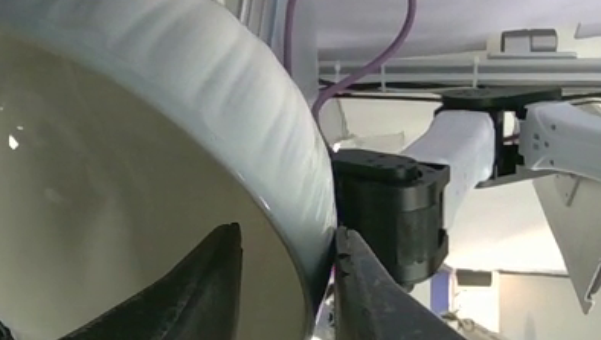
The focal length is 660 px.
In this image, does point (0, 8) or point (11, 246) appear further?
point (11, 246)

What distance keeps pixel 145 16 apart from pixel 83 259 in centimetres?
9.8

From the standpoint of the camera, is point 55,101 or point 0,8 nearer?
point 0,8

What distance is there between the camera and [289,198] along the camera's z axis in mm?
122

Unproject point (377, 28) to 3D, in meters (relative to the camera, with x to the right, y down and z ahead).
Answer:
(0.088, -0.162, 0.749)

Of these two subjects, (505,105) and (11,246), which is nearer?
(11,246)

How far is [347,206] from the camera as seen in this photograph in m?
0.419

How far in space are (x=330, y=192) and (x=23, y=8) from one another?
67mm

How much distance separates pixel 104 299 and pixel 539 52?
699 mm

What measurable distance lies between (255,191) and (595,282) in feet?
2.350

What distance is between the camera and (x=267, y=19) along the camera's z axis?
0.558 meters

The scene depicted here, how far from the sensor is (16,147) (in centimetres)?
17.3

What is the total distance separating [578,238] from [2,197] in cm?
76.5

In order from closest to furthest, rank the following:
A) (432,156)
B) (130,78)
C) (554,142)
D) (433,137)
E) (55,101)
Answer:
(130,78) < (55,101) < (432,156) < (433,137) < (554,142)

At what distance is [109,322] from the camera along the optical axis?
9.1 centimetres

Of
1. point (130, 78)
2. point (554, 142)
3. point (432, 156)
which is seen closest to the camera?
point (130, 78)

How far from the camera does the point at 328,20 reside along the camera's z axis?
736 millimetres

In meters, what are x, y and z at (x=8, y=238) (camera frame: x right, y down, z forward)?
(-0.080, 0.019, 0.181)

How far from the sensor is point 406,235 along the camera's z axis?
1.355 ft

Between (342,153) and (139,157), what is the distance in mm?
288

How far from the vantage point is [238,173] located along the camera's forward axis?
0.113 m

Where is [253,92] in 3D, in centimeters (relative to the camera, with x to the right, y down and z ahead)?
(-0.8, -1.4, 11.7)

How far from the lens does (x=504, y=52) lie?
778 mm
